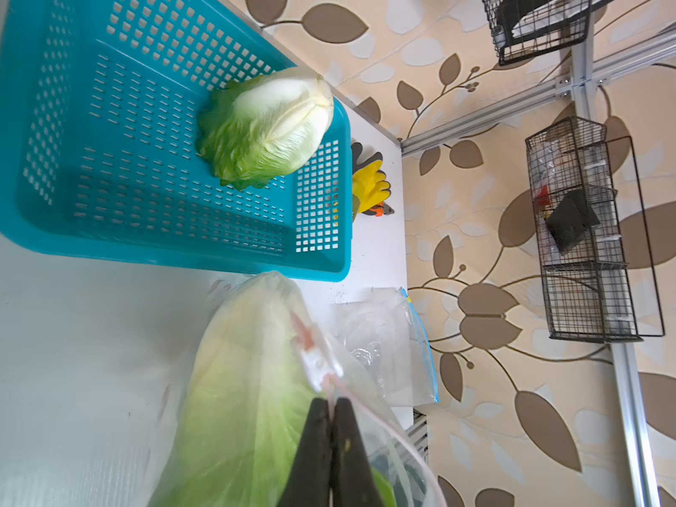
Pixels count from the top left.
Q1. the depth at the surface at x=25, y=343?
A1. 0.235 m, roughly.

Q2. Could you work out the distance between the surface at x=25, y=343 and the surface at x=557, y=466?
A2. They're about 0.882 m apart.

Q3. Find the distance between the surface at x=209, y=229 and the surface at x=88, y=18.
A3. Looks like 0.225 m.

Q4. I want to know how far the surface at x=209, y=229 is from the camera.
A4. 0.363 m from the camera.

Q5. Of the surface at x=456, y=424 and the surface at x=88, y=18, which has the smaller depth?
A5. The surface at x=88, y=18 is in front.

Q6. More than 0.47 m between the camera and the surface at x=557, y=466? True or false?
A6. true

Q7. So is the surface at x=137, y=175 further from the camera than 0.2 m, would you say? True or false?
A7. true

